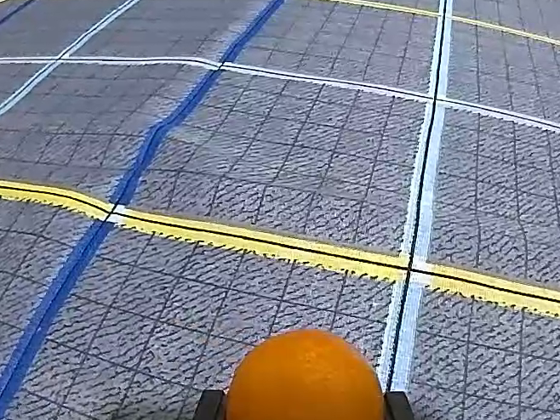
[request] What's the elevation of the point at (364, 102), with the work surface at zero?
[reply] 0.0cm
